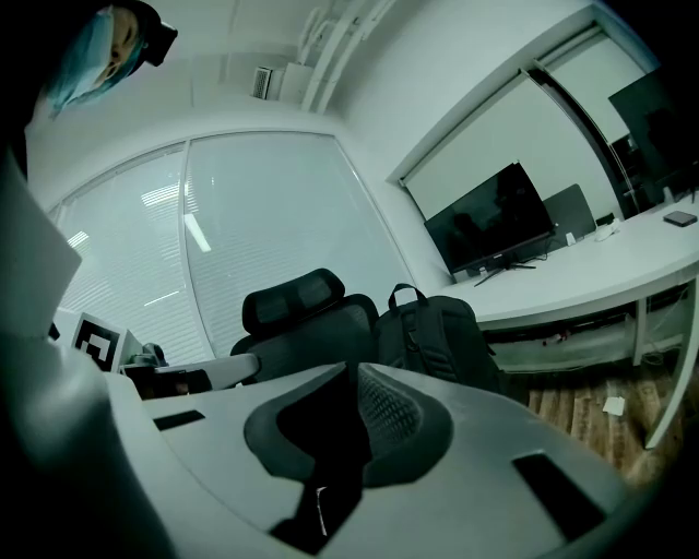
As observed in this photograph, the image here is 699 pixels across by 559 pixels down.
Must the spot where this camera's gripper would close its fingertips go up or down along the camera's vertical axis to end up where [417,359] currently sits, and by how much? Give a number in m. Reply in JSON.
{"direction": "down", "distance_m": 0.130}

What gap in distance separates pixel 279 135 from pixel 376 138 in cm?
86.6

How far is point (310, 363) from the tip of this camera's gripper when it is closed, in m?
0.488

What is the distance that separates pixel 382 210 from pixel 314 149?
764 millimetres

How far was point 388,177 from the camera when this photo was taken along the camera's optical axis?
1328 millimetres

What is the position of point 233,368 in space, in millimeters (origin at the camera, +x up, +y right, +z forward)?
(-75, -100, 114)

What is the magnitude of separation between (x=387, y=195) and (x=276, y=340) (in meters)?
1.317

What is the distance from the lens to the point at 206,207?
670 mm

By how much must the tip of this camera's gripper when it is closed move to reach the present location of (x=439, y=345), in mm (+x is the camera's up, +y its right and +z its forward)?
(-72, 179, 179)

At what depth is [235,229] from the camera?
0.716m

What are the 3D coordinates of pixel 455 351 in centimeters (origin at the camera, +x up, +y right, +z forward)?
(-14.0, 21.0, 28.3)

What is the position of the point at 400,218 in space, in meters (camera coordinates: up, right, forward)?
(0.498, 0.402, 1.261)

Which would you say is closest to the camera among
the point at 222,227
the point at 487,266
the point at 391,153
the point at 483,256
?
the point at 222,227

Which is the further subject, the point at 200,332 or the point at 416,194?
the point at 416,194

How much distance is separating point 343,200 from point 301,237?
0.442 metres

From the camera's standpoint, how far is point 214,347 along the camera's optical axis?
54.4cm

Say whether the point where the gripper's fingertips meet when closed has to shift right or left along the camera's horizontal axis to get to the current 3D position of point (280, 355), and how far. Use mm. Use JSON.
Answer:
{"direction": "left", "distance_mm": 225}

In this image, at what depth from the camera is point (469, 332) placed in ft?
0.984

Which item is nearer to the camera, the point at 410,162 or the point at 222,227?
the point at 222,227

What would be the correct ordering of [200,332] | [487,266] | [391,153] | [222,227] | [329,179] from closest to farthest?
[200,332] < [222,227] < [487,266] < [329,179] < [391,153]

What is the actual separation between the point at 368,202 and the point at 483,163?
880 millimetres

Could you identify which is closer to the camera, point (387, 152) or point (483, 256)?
point (483, 256)

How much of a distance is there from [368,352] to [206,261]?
81.3 centimetres

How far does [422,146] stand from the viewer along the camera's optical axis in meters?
1.026

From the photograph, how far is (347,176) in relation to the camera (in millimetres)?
1184

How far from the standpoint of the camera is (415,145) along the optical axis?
101.4cm

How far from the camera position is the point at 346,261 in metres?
0.948
